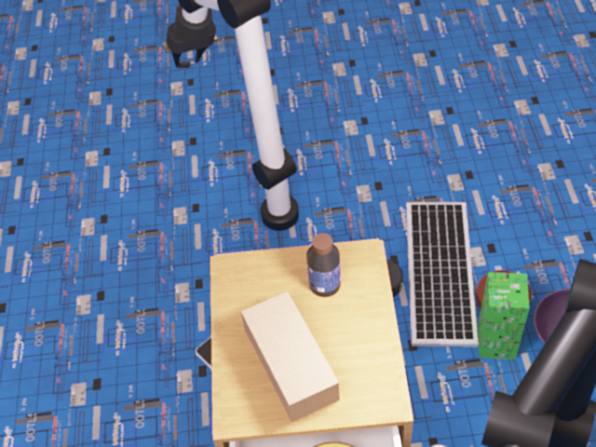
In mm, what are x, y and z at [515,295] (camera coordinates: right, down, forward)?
(390, 129, 1560)

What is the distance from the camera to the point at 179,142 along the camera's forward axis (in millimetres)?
2105

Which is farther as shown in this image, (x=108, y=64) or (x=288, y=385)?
(x=108, y=64)

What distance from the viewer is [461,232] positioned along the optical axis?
1867 millimetres

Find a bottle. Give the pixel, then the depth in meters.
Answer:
[323, 266], 1.296 meters

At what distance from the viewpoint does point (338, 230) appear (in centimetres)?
191.2

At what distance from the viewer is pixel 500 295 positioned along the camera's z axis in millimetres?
1562

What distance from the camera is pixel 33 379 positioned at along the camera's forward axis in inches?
68.13

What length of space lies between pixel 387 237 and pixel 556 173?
42.4cm

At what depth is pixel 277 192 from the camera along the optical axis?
72.42 inches

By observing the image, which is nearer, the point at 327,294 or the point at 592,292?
the point at 592,292

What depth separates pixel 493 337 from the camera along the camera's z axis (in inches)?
64.29

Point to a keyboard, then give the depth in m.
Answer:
(440, 276), 1.805 m

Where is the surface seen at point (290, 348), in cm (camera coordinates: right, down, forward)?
(-1.1, 17.9, 124.4)

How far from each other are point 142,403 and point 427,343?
569 millimetres

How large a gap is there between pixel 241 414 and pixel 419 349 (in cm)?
57.1

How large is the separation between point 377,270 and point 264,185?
501 mm

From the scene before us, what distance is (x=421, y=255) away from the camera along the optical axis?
6.035 feet

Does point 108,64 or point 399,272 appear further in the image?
point 108,64
